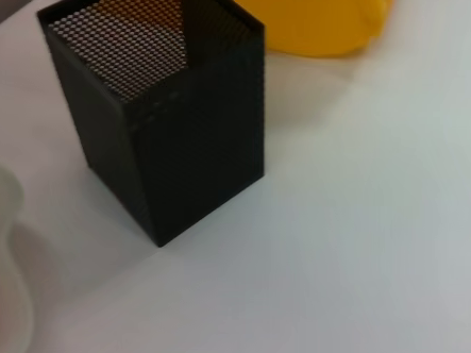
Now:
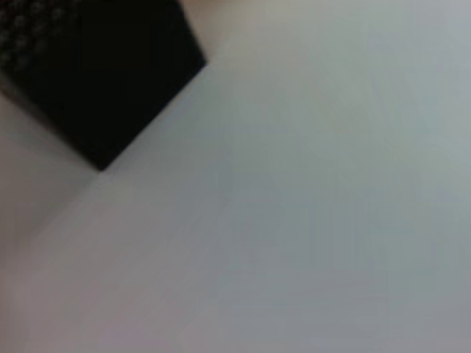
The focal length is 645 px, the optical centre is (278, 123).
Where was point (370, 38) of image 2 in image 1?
[401, 186]
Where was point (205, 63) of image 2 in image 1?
[263, 175]
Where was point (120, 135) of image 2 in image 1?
[186, 219]
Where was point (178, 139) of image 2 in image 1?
[230, 233]
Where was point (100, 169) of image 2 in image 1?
[159, 245]
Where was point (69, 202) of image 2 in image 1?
[131, 266]
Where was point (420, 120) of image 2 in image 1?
[432, 262]
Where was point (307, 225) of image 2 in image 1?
[328, 329]
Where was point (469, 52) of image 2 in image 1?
out of view
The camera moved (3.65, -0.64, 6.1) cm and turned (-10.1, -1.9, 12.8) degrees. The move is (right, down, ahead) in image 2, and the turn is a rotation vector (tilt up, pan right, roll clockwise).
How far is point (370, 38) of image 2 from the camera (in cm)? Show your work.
Same point in image 1: (401, 186)
Lens distortion: small
Corrected for the turn = (401, 186) rotated by (10.1, 1.9, -12.8) degrees = (422, 41)
Shift in x = 422 - 370 = 52 px
Pixels from centre = 422 - 278 = 144 px
Depth = (focal length * move right - pixels from centre * move ahead) / shift = (645 * 3.65 - 144 * 6.1) / 52 = (2354.25 - 878.4) / 52 = 1475.85 / 52 = 28.4 cm
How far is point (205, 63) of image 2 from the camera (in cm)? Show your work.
Same point in image 1: (263, 175)
Lens distortion: small
Corrected for the turn = (263, 175) rotated by (10.1, 1.9, -12.8) degrees = (283, 62)
Shift in x = 283 - 205 = 78 px
Pixels from centre = 283 - 278 = 5 px
Depth = (focal length * move right - pixels from centre * move ahead) / shift = (645 * 3.65 - 5 * 6.1) / 78 = (2354.25 - 30.5) / 78 = 2323.75 / 78 = 29.8 cm
